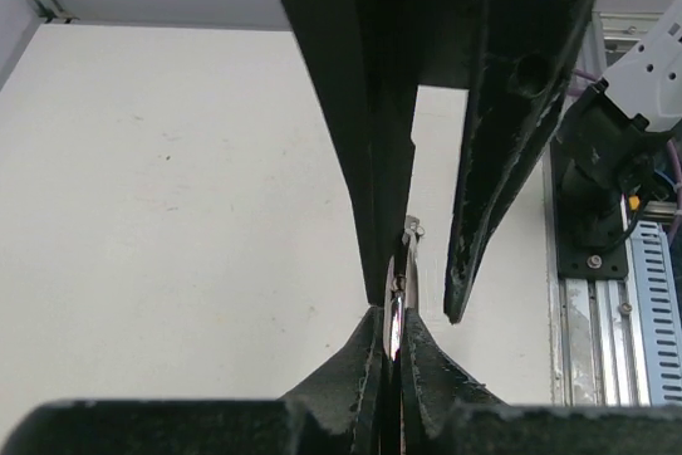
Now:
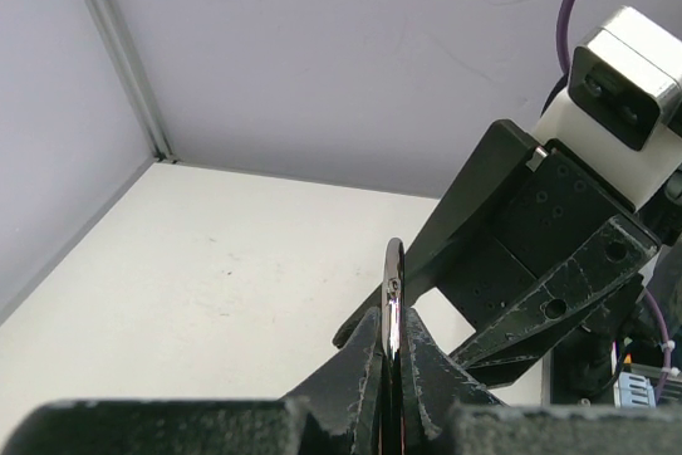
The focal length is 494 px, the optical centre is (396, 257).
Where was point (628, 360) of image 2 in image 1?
[636, 202]
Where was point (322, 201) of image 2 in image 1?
[264, 54]
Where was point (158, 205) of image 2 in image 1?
[61, 81]
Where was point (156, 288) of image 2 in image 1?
[83, 187]
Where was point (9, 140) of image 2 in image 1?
out of view
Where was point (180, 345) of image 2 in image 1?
[127, 251]
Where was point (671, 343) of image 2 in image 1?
out of view
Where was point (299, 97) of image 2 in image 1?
out of view
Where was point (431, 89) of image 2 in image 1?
out of view
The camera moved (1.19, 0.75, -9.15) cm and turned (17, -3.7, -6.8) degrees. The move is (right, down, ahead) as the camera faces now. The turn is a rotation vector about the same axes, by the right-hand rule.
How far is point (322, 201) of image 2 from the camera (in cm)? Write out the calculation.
Match in image 1: (264, 54)
Lens distortion: small
Without the rotation = (264, 54) rotated by (-17, 3.7, 6.8) degrees = (321, 201)
Parallax in x = 321 - 322 = -1 px, too small to triangulate
Estimated depth ≈ 81.1 cm
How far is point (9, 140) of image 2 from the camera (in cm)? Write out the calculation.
Match in image 1: out of view, so can't triangulate
Estimated depth ≈ 65.7 cm
